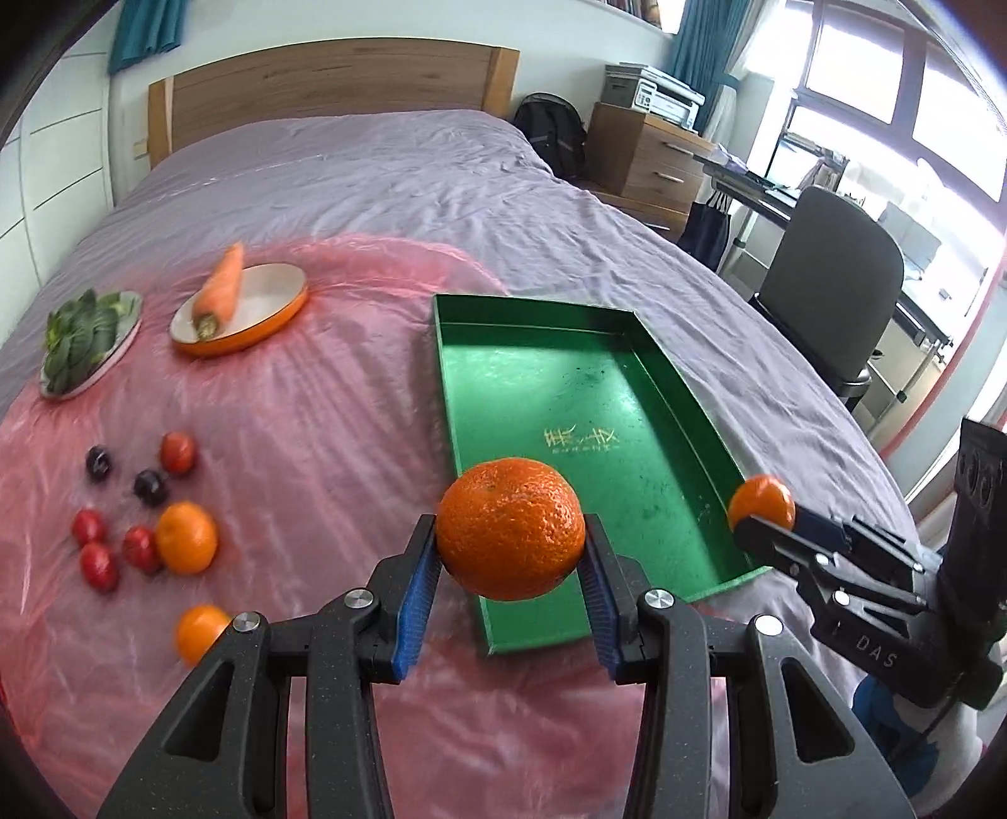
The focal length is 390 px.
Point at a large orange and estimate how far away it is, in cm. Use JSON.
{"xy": [510, 528], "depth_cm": 9.4}
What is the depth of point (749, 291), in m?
1.541
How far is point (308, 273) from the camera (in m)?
0.386
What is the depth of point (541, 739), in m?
0.144
